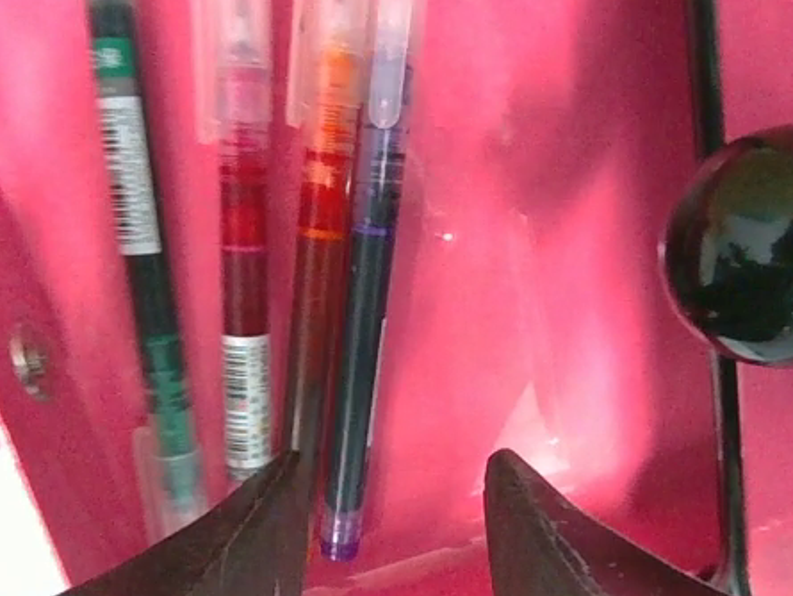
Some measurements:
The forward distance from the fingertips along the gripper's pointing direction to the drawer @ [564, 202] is 5.8 centimeters.
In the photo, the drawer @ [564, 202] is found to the right of the gripper.
